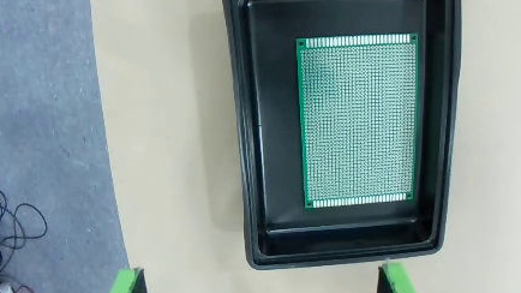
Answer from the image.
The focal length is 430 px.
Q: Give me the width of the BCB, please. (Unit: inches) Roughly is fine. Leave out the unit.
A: 3
